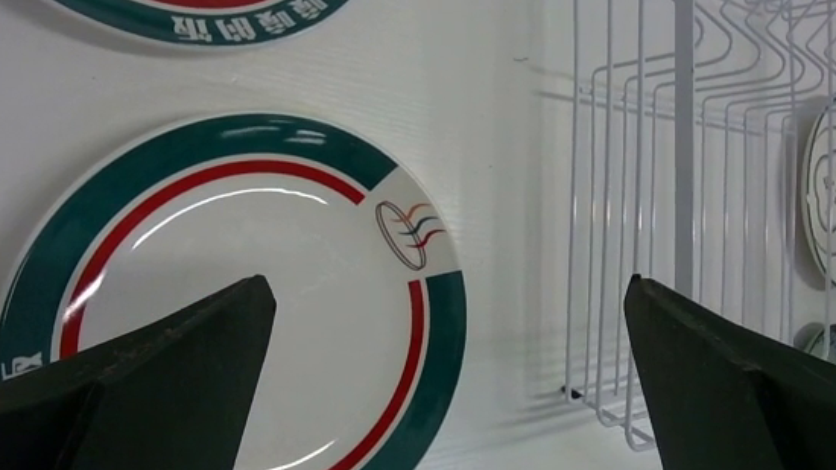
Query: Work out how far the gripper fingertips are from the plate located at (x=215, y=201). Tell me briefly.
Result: I estimate 0.156 m.
